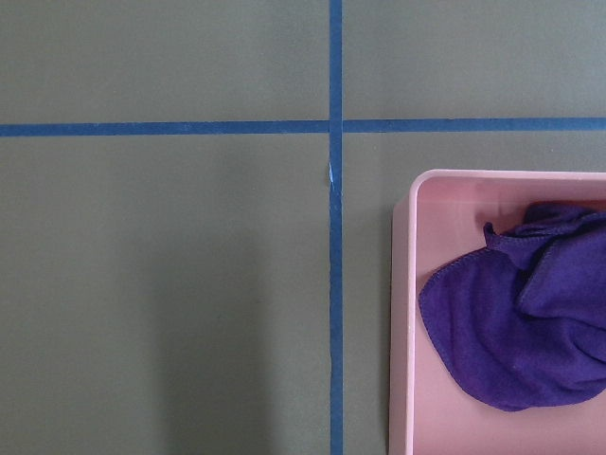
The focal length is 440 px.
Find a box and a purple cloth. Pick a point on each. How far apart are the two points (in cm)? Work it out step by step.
Box: at (436, 419), depth ≈ 34.4 cm
Purple cloth: at (514, 312), depth ≈ 32.8 cm
Offset in the image plane ≈ 10.2 cm
Depth offset = 34.4 - 32.8 = 1.6 cm
Total distance = √(offset in the image plane² + depth offset²) = √(10.2² + 1.6²) = 10.3 cm
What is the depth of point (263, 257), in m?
0.350
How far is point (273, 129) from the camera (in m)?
0.350
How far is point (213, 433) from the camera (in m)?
0.351
